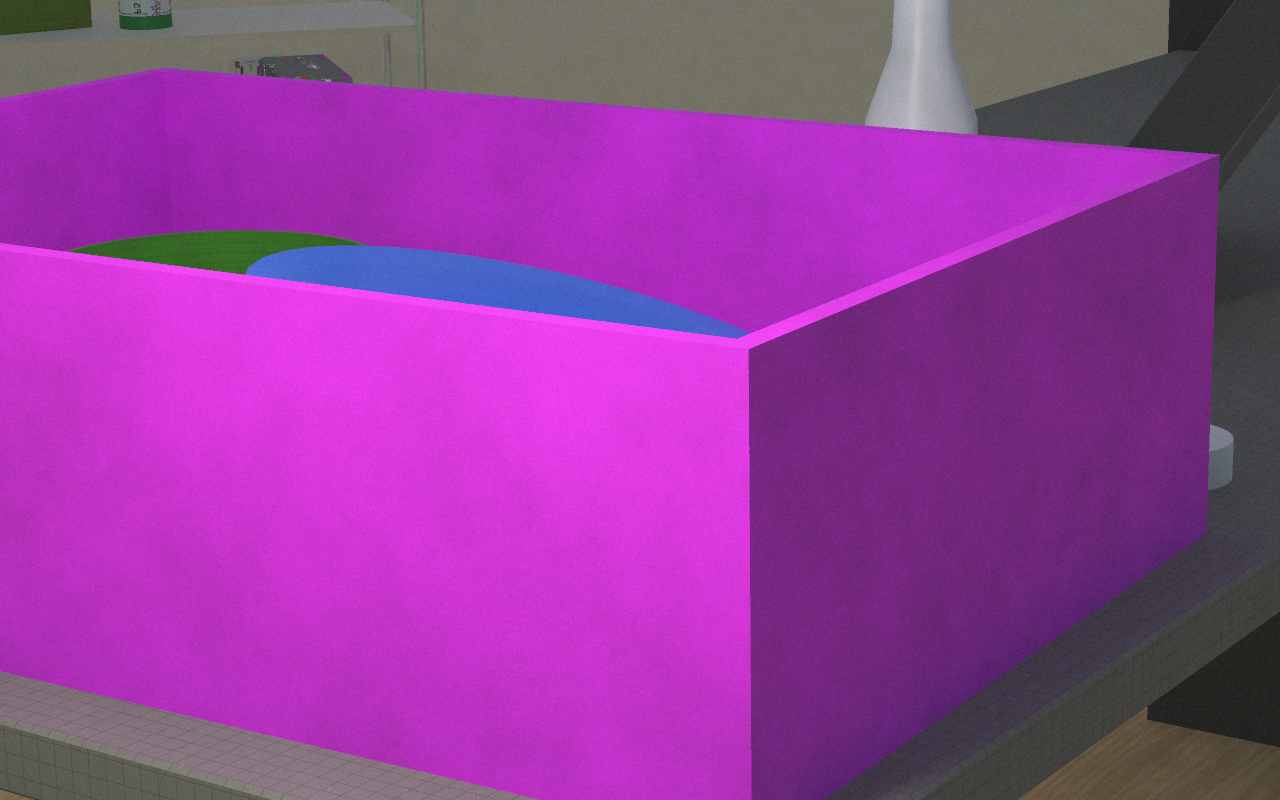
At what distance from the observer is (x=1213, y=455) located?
132.4cm

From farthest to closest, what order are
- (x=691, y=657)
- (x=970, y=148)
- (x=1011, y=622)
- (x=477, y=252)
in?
1. (x=477, y=252)
2. (x=970, y=148)
3. (x=1011, y=622)
4. (x=691, y=657)

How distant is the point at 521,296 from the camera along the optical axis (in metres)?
1.24

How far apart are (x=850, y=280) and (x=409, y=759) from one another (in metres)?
0.40

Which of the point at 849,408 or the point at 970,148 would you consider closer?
the point at 849,408

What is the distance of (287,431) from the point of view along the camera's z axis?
1006 millimetres

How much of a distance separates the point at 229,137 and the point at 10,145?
0.12 metres

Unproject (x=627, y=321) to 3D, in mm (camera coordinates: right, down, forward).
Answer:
(-5, -34, 1242)

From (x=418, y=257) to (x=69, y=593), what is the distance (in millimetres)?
238

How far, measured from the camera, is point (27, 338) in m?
1.07

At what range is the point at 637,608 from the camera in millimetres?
940

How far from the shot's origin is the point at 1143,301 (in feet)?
3.83

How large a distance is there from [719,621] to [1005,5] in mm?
2990

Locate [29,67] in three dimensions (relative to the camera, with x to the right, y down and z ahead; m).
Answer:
(-1.017, -0.554, 4.738)

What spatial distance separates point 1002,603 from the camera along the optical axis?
1084 millimetres

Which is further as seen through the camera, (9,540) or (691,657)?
(9,540)

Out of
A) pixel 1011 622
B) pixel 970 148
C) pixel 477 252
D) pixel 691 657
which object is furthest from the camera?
pixel 477 252

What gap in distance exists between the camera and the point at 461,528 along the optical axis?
0.97 m

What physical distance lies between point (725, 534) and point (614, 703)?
8.0cm

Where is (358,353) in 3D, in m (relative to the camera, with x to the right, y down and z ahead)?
(-0.097, -0.016, 0.980)

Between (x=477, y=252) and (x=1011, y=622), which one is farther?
(x=477, y=252)

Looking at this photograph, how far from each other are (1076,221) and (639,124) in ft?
1.05

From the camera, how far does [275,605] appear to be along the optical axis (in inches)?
40.48
